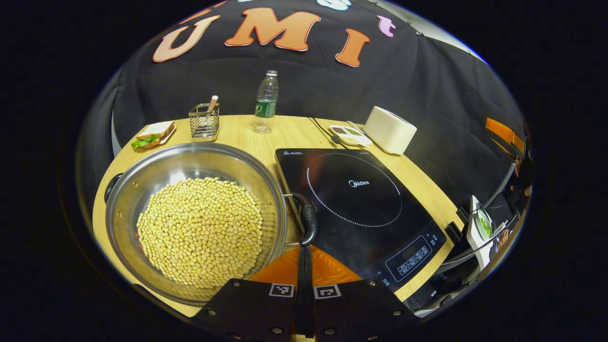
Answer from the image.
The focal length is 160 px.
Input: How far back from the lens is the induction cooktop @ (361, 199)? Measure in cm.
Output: about 23.7 centimetres
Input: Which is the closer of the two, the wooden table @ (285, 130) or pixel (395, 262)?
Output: pixel (395, 262)
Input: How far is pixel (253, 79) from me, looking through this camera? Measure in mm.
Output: about 516 millimetres
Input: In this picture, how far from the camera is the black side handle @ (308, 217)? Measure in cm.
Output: about 17.7 centimetres
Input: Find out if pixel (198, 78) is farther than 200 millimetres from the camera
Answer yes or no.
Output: yes
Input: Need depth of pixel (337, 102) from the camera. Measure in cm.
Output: about 73.6 centimetres
